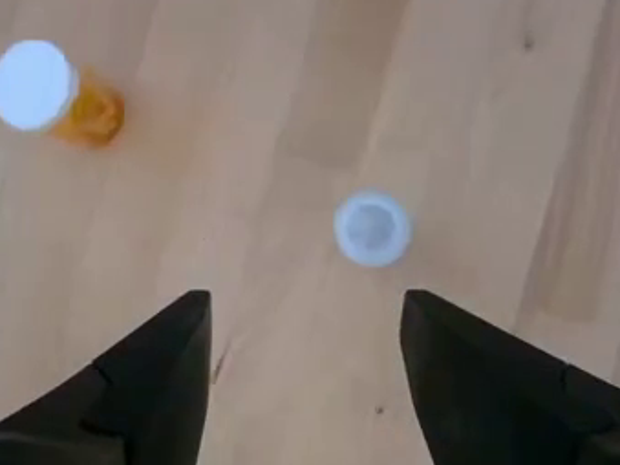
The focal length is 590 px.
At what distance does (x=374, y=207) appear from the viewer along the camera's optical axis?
25.7 cm

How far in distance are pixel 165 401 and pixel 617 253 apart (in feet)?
0.912

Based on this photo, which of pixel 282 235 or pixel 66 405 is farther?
pixel 282 235

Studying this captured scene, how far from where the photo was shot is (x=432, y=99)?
31.6 cm

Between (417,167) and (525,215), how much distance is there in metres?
0.058

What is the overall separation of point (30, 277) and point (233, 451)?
0.519 ft

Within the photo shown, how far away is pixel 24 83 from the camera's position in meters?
0.279

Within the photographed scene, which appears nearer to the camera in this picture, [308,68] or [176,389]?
[176,389]

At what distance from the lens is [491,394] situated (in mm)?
74

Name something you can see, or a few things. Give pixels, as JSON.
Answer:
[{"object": "small clear bottle", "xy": [370, 229]}]

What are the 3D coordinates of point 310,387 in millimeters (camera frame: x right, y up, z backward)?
(-1, -81, -315)

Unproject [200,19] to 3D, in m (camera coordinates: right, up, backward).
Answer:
(-0.064, 0.124, -0.337)

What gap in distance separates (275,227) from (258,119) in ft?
0.201

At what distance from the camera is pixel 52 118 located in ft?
0.909

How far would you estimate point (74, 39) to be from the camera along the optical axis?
0.349 m

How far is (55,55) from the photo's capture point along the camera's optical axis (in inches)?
10.92

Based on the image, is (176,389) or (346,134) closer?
(176,389)

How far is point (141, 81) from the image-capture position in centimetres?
34.0
